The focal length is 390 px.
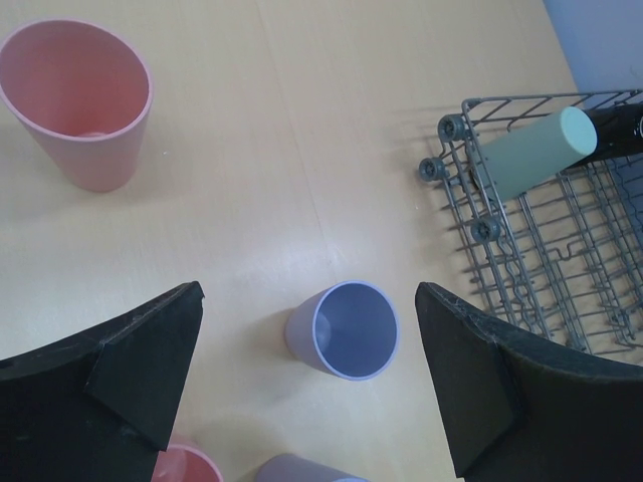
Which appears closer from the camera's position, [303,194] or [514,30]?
[303,194]

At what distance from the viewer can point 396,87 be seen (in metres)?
0.534

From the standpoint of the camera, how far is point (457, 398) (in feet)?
0.354

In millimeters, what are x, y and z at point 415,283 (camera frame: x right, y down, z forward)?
(108, 44, 469)

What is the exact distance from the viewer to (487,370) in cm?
8.7

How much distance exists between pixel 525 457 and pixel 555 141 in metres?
0.459

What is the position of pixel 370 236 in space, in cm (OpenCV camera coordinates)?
(5.3, -1.2, 45.9)

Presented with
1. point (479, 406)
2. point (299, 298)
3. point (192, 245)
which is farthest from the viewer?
point (299, 298)

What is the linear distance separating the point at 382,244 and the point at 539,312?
18.7cm

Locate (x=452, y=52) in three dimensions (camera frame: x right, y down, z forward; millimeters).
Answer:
(197, -299, 601)

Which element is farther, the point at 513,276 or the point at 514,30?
the point at 514,30

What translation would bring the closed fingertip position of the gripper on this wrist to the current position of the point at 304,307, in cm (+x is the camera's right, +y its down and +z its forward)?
(-1.1, 3.6, 18.9)

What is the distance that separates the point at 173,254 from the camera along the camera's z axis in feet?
1.200

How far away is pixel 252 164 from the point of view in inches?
16.54

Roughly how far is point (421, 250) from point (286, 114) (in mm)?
228

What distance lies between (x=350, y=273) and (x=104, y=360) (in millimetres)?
360

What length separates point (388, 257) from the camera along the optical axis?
46.2 cm

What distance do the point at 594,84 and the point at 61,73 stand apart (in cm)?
83.9

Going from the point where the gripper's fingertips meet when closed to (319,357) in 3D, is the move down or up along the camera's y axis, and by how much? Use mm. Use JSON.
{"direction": "down", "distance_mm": 67}

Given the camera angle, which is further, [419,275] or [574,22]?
[574,22]

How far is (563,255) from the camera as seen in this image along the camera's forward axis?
591mm

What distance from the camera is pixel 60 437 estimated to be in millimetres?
72

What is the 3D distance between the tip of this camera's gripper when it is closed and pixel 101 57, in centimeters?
24.4

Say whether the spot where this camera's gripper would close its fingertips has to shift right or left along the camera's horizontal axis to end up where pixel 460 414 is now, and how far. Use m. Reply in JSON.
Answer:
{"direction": "right", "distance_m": 0.043}

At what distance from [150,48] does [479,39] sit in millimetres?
511

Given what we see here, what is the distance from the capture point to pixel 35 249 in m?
0.322

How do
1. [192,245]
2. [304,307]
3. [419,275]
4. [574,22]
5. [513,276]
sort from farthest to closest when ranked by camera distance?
[574,22]
[513,276]
[419,275]
[192,245]
[304,307]
